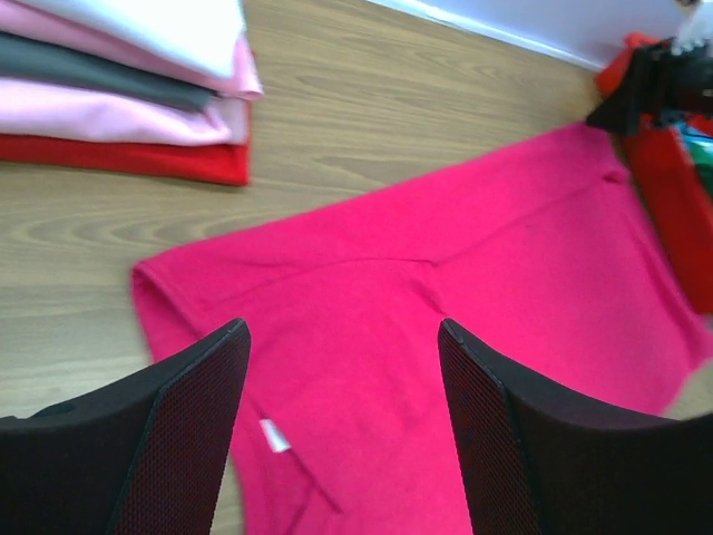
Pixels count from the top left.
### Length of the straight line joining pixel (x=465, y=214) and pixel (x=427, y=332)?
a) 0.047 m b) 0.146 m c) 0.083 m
b) 0.146 m

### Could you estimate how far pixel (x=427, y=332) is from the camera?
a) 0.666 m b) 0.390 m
b) 0.390 m

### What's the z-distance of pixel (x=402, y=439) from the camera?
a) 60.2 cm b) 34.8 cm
b) 34.8 cm

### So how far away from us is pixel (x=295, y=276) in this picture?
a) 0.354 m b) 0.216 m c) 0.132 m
a) 0.354 m

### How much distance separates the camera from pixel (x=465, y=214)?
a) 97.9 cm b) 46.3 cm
b) 46.3 cm

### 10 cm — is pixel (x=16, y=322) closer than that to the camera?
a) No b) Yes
a) No

